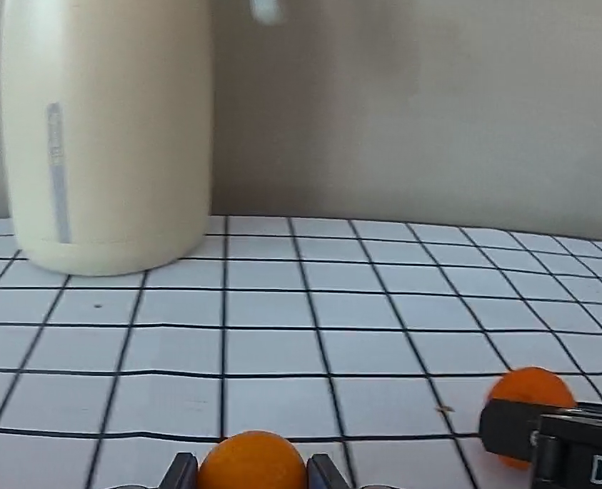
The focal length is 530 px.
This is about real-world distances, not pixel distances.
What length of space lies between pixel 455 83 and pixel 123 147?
279 mm

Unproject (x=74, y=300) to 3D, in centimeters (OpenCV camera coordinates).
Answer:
(-12.4, 2.8, 27.5)

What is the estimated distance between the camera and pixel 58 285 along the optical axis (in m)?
0.289

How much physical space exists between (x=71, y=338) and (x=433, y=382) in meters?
0.176

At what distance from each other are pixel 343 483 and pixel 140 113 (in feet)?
0.750

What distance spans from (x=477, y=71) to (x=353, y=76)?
0.107 m

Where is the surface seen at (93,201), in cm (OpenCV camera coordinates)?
(-11.3, -2.6, 27.8)

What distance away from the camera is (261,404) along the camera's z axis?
0.698 ft

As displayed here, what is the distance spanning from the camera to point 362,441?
19.7 cm

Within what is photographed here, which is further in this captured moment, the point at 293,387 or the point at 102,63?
the point at 102,63

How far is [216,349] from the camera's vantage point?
246 millimetres

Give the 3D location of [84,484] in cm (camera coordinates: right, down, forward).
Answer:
(-7.5, 8.2, 16.1)

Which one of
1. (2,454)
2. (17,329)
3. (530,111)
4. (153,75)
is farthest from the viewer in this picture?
(530,111)

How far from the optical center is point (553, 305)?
1.057 feet

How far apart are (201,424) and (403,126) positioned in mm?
314

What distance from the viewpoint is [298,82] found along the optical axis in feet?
1.345

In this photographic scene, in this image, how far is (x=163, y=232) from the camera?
0.309 meters

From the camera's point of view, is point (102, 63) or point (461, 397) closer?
point (461, 397)

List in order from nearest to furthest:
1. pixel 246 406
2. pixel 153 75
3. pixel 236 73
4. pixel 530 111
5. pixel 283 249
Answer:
pixel 246 406 < pixel 153 75 < pixel 283 249 < pixel 236 73 < pixel 530 111

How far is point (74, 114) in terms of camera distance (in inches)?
10.25

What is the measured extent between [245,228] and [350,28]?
0.180m

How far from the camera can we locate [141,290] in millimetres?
291

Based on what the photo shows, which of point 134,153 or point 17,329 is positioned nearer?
point 17,329
